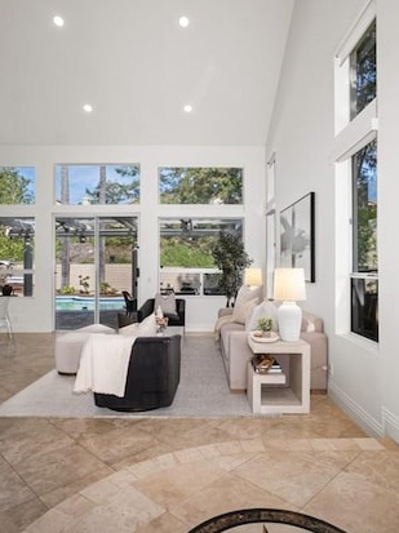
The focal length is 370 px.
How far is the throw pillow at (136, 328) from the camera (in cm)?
366.0
